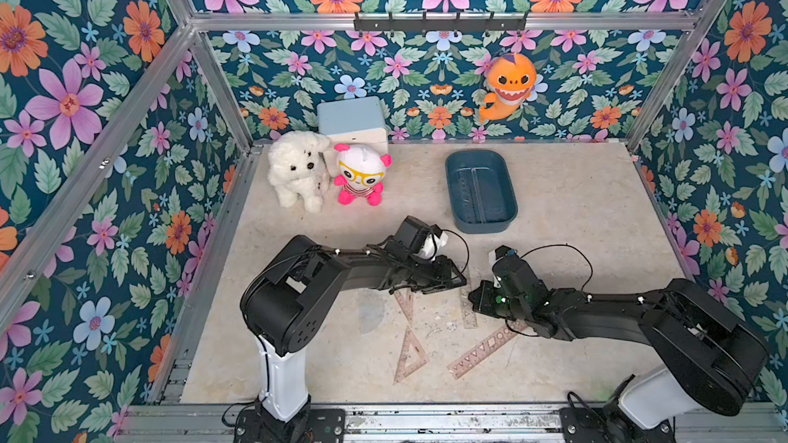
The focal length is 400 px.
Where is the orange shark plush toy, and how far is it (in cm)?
(511, 78), 99.0 cm
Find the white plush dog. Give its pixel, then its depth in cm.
(296, 169), 95.1 cm
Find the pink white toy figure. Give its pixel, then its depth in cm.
(361, 169), 96.0 cm
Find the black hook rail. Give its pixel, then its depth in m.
(363, 22), 0.937 m
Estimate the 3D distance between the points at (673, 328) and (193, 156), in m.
1.05
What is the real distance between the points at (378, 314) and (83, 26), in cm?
76.8
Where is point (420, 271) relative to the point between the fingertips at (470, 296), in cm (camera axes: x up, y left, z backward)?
7.7, 11.3, 9.1
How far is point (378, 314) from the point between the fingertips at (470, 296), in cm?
21.0
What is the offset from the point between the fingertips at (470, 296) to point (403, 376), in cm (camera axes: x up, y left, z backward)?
-13.3, 14.8, 9.9
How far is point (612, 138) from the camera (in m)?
1.25
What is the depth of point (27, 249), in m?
0.55
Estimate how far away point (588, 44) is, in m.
1.02
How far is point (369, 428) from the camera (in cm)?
76.4
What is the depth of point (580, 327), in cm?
62.2
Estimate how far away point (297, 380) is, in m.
0.61
